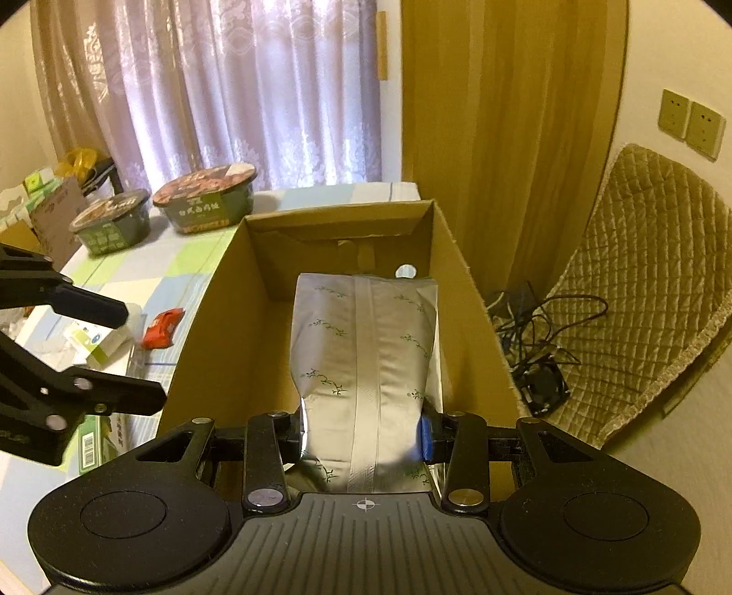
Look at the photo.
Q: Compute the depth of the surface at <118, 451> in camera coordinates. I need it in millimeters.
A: 263 millimeters
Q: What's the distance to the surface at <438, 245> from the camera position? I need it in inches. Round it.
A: 14 inches
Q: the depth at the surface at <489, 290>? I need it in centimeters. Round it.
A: 89 centimeters
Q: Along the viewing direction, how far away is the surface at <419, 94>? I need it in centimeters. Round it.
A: 54 centimeters
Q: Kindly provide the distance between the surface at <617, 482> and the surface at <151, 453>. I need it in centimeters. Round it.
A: 11 centimeters
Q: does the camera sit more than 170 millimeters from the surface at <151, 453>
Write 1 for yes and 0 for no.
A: 0
